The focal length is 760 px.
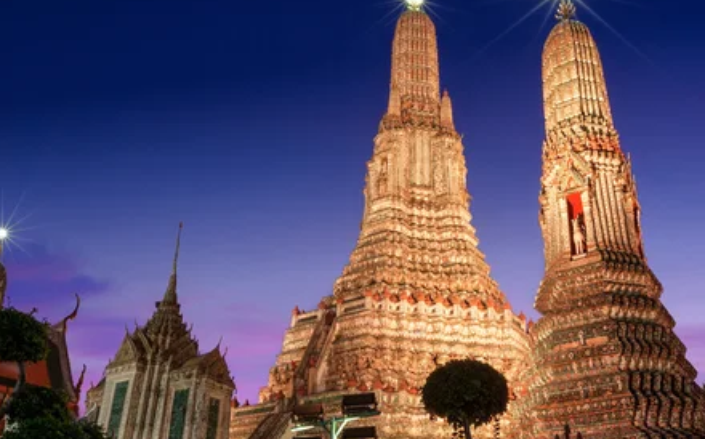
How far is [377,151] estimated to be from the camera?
39969 mm

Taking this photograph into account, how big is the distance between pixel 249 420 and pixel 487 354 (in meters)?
10.3

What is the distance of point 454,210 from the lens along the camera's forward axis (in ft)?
125

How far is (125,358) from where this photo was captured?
2383 centimetres

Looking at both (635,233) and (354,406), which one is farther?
(635,233)

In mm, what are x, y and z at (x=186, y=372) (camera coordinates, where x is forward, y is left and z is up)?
(23274, 5120, -4722)

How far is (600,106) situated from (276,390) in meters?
17.1

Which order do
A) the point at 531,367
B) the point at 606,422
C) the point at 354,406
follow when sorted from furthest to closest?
the point at 531,367, the point at 606,422, the point at 354,406

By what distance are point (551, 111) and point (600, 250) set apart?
19.4 ft

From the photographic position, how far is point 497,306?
113 feet

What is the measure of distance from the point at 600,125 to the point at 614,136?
1.95 feet

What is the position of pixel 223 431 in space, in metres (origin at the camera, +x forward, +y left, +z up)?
(23.32, 3.97, -6.53)

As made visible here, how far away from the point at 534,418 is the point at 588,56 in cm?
1296

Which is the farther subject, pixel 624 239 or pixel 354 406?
pixel 624 239

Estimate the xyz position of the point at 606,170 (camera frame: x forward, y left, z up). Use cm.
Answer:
(2442, -804, 156)

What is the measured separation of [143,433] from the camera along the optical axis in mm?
22559

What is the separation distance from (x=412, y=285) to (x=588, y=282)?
12.5m

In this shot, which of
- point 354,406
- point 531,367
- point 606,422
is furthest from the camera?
point 531,367

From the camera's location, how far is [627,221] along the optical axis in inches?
946

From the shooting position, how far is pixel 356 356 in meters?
31.0

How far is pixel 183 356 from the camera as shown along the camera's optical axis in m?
24.1

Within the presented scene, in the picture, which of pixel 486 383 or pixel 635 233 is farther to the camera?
pixel 635 233

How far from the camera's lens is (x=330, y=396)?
2837 centimetres
